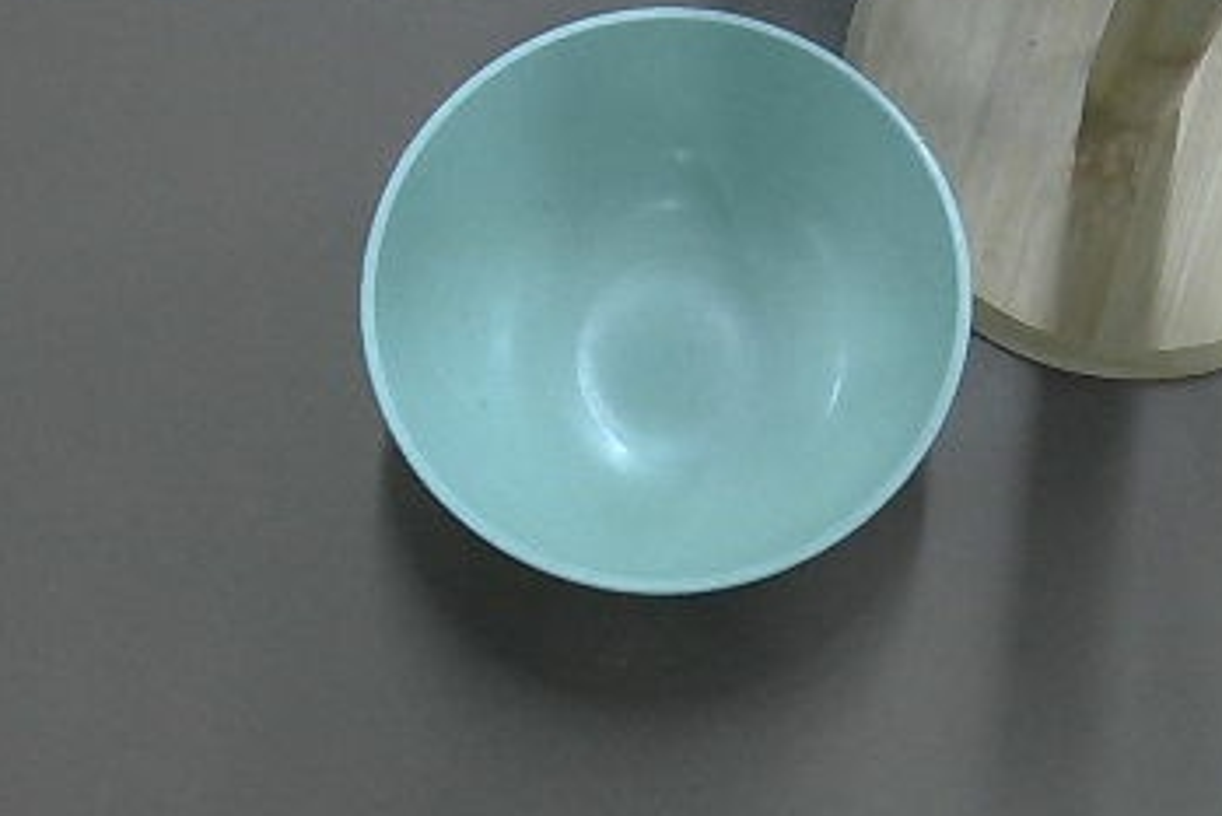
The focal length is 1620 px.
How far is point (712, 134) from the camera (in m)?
0.388
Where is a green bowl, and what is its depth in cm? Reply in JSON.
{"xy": [670, 264], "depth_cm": 40.0}
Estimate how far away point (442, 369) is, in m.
0.374
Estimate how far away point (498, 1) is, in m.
0.428
